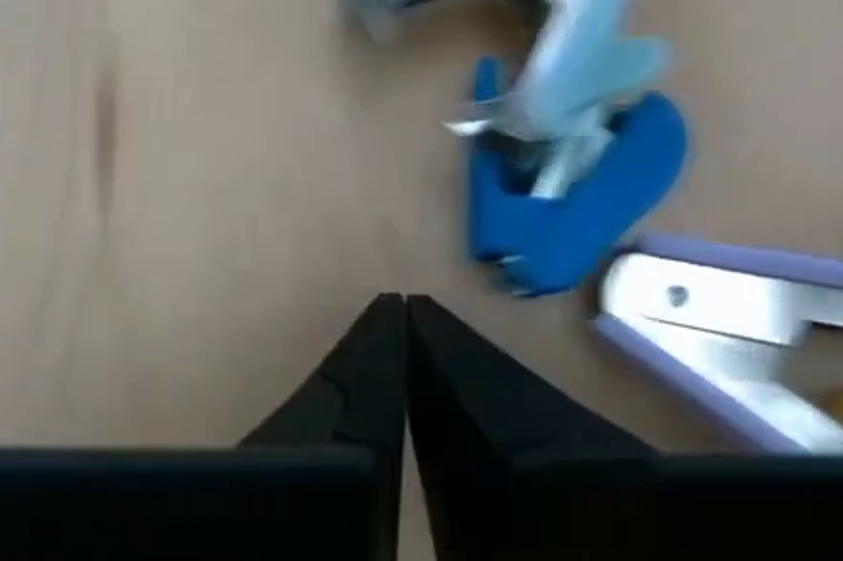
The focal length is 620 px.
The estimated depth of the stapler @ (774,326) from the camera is nine centimetres.
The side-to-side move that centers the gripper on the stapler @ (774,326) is five centimetres to the right.
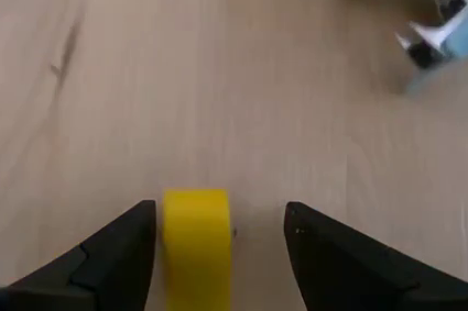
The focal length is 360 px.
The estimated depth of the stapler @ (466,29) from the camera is eleven centimetres.
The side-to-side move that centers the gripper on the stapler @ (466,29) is seven centimetres to the right.
